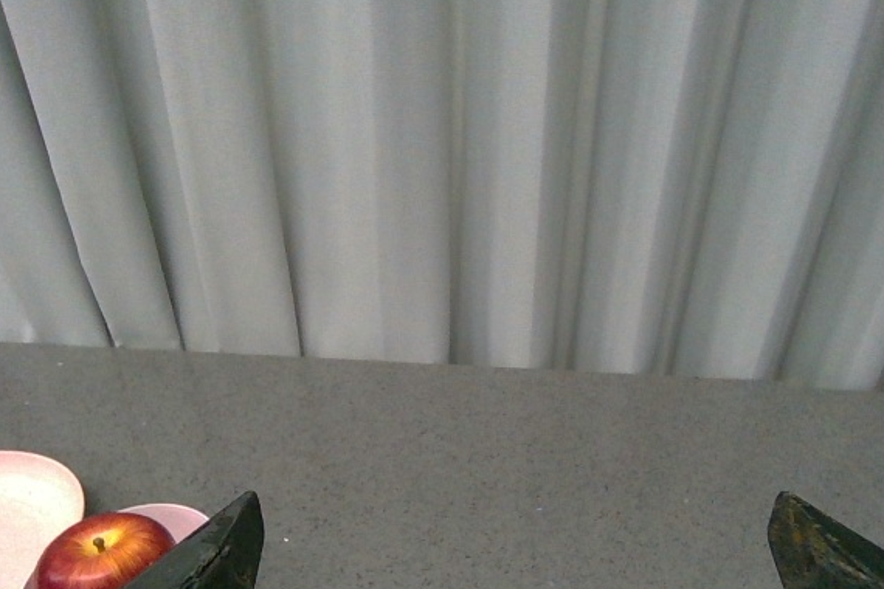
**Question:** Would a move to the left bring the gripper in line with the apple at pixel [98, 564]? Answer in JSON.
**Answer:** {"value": true}

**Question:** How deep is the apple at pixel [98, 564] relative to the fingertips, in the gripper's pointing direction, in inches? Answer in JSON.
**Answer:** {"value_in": 6.9}

